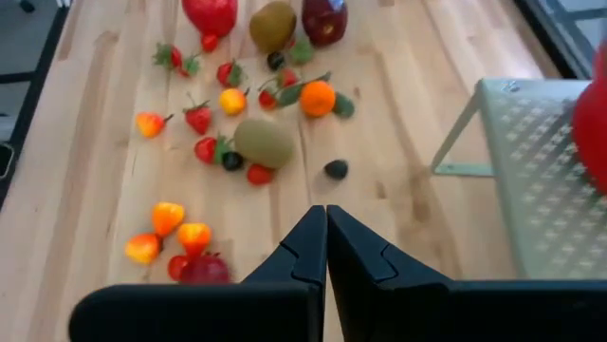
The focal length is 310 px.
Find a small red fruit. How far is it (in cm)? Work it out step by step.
Position in the image: (260, 175)
Opposite edges: (247, 174), (273, 174)
Apparent size = 273 - 247 = 26 px
True size: about 3.0 cm
Depth = focal length * true size / apparent size = 310 * 3.0 / 26 = 35.8 cm
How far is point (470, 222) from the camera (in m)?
0.333
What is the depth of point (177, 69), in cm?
44.5
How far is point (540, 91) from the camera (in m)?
0.239
